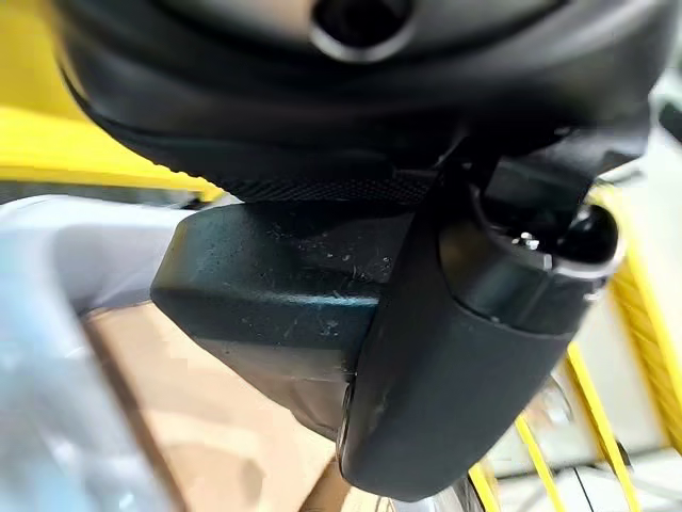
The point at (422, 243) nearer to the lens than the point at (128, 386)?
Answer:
yes
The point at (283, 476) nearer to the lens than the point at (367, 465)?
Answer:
no
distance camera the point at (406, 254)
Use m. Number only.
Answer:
0.067
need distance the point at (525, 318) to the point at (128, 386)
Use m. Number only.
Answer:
0.339
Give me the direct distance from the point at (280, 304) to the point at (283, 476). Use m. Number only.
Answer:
0.425
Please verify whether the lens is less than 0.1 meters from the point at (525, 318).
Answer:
yes
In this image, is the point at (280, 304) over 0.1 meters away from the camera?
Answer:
no
